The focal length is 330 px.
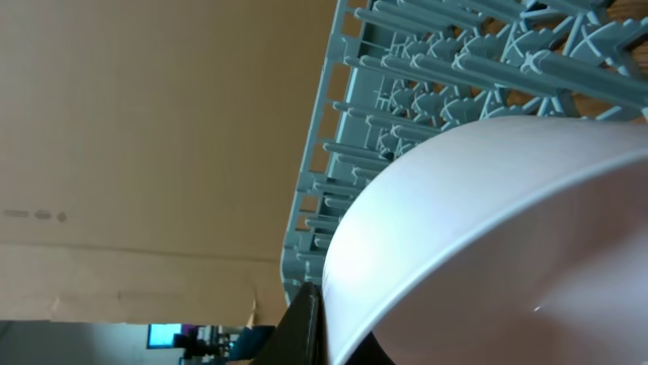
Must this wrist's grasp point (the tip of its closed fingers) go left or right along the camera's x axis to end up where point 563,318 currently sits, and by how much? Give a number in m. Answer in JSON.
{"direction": "right", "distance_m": 0.104}

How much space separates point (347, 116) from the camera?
448 millimetres

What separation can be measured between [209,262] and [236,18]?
1.348ft

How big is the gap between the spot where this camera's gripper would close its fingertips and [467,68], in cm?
16.4

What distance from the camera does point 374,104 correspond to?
1.463 feet

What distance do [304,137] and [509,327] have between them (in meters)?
0.47

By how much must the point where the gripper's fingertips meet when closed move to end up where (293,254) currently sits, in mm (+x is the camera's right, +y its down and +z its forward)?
(-48, 76, 412)

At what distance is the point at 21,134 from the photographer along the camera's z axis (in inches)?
18.23

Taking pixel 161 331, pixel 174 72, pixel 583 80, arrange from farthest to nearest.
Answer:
1. pixel 161 331
2. pixel 174 72
3. pixel 583 80

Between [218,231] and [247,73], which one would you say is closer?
[247,73]

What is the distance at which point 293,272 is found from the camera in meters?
0.50

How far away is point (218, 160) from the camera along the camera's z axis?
548mm

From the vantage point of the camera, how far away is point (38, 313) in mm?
540

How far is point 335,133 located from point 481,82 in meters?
0.23

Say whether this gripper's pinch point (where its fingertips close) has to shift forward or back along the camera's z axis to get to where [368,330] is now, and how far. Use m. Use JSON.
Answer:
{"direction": "back", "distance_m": 0.035}

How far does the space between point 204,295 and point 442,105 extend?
530 mm

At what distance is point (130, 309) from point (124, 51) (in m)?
0.43

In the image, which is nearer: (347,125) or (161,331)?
(347,125)

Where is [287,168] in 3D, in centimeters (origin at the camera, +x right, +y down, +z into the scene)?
(-6.7, -2.6, 58.5)

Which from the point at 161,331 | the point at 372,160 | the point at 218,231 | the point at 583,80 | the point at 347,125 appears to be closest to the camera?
the point at 583,80

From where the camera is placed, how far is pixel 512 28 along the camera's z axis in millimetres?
248

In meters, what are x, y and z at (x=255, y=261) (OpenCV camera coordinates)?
(-0.131, 0.146, 0.621)

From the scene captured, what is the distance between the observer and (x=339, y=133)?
1.496 ft

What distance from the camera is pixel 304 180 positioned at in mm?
479

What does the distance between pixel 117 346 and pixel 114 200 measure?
109.26 inches

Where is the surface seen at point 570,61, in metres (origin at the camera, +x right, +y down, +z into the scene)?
(0.112, -0.056, 0.149)
